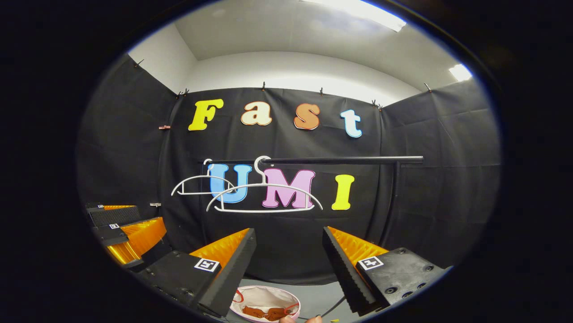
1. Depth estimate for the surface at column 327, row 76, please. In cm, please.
133 cm
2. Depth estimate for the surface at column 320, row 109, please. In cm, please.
112 cm
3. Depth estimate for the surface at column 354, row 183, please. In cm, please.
104 cm
